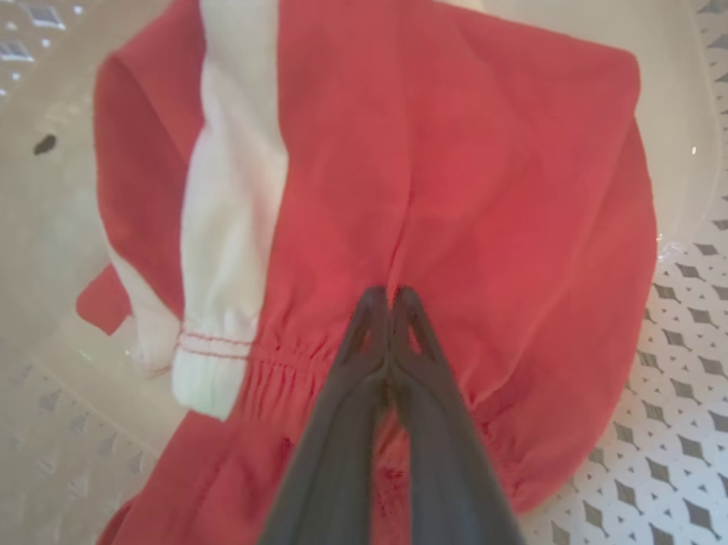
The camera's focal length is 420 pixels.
- Guess how far the point at (715, 172) is from the lens. [cm] Use a full sentence.
- Seen from the camera, the point at (715, 172) lies at a depth of 12.8 cm.
- What's the camera's distance to the point at (105, 375), in cm? Use a full sentence.
- The point at (105, 375) has a depth from the camera of 16.7 cm.
- Camera-to-point at (60, 446) range, in cm? Use a full sentence.
- The depth of the point at (60, 446) is 16.2 cm.
- Tell me the distance between the camera and the point at (600, 8). [cm] Use a full sentence.
- The point at (600, 8) appears at a camera distance of 12.4 cm.
- Measure how far the point at (60, 446) and the point at (667, 342) are from each other. [cm] Use a full sentence.
- Between the point at (60, 446) and the point at (667, 342), the distance is 22.6 cm.
- Depth to the point at (106, 378), please. [cm] Use a full sentence.
- Along the camera's viewing axis, the point at (106, 378) is 16.8 cm out.
- Which is farther from the spot the photo was taken from, the point at (680, 455) or the point at (667, 342)? Use a full sentence.
- Comparing the point at (680, 455) with the point at (667, 342), the object at greater depth is the point at (667, 342).
- need distance the point at (715, 172) to the point at (600, 8)
[cm] Use a full sentence.
- The distance of the point at (715, 172) from the point at (600, 8) is about 6.8 cm.
